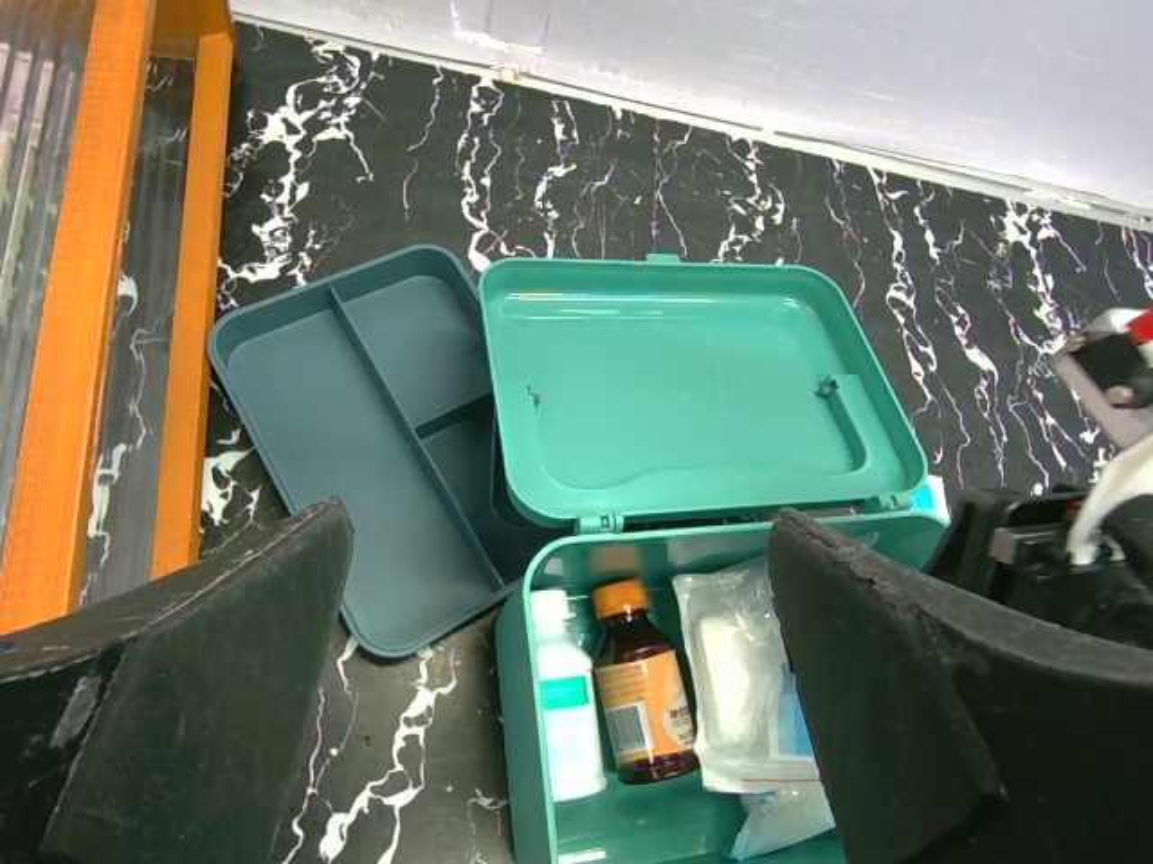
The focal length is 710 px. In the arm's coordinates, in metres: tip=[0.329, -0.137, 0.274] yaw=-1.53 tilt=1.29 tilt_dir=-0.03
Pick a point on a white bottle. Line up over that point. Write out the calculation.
White bottle: pixel (562, 665)
Spot straight below the gripper: (445, 657)
Gap right in the picture ≈ 0.055 m
Gap up in the picture ≈ -0.006 m
Picture right, in the arm's axes = (cos(yaw), sin(yaw)) = (cos(-1.53), sin(-1.53)) = (0.041, -0.999)
Picture up, in the arm's axes = (-sin(yaw), cos(yaw)) = (0.999, 0.041)
Move = gap right * picture right + gap up * picture up = 0.055 * (0.041, -0.999) + (-0.006) * (0.999, 0.041) = (-0.004, -0.055) m
Target = tip + move = (0.329, -0.137) + (-0.004, -0.055) = (0.325, -0.192) m
Length of the move = sqrt((-0.004)^2 + (-0.055)^2) = 0.055 m
Lined up already (within 0.02 m)? 0.055 >= 0.02, so no
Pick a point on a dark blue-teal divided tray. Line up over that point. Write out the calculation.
Dark blue-teal divided tray: pixel (354, 377)
Spot straight below the gripper: (445, 657)
Gap right in the picture ≈ -0.066 m
Gap up in the picture ≈ 0.158 m
Picture right, in the arm's axes = (cos(yaw), sin(yaw)) = (cos(-1.53), sin(-1.53)) = (0.041, -0.999)
Picture up, in the arm's axes = (-sin(yaw), cos(yaw)) = (0.999, 0.041)
Move = gap right * picture right + gap up * picture up = -0.066 * (0.041, -0.999) + 0.158 * (0.999, 0.041) = (0.155, 0.072) m
Target = tip + move = (0.329, -0.137) + (0.155, 0.072) = (0.484, -0.065) m
Length of the move = sqrt(0.155^2 + 0.072^2) = 0.171 m
Lined up already (within 0.02 m)? 0.171 >= 0.02, so no
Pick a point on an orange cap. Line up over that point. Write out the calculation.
Orange cap: pixel (626, 594)
Spot straight below the gripper: (445, 657)
Gap right in the picture ≈ 0.090 m
Gap up in the picture ≈ 0.031 m
Picture right, in the arm's axes = (cos(yaw), sin(yaw)) = (cos(-1.53), sin(-1.53)) = (0.041, -0.999)
Picture up, in the arm's axes = (-sin(yaw), cos(yaw)) = (0.999, 0.041)
Move = gap right * picture right + gap up * picture up = 0.090 * (0.041, -0.999) + 0.031 * (0.999, 0.041) = (0.035, -0.089) m
Target = tip + move = (0.329, -0.137) + (0.035, -0.089) = (0.364, -0.226) m
Length of the move = sqrt(0.035^2 + (-0.089)^2) = 0.096 m
Lined up already (within 0.02 m)? 0.096 >= 0.02, so no
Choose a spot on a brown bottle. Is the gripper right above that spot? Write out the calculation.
Brown bottle: pixel (638, 674)
Spot straight below the gripper: (445, 657)
Gap right in the picture ≈ 0.094 m
Gap up in the picture ≈ -0.010 m
Picture right, in the arm's axes = (cos(yaw), sin(yaw)) = (cos(-1.53), sin(-1.53)) = (0.041, -0.999)
Picture up, in the arm's axes = (-sin(yaw), cos(yaw)) = (0.999, 0.041)
Move = gap right * picture right + gap up * picture up = 0.094 * (0.041, -0.999) + (-0.010) * (0.999, 0.041) = (-0.006, -0.094) m
Target = tip + move = (0.329, -0.137) + (-0.006, -0.094) = (0.323, -0.231) m
Length of the move = sqrt((-0.006)^2 + (-0.094)^2) = 0.094 m
Lined up (within 0.02 m)? 0.094 >= 0.02, so no
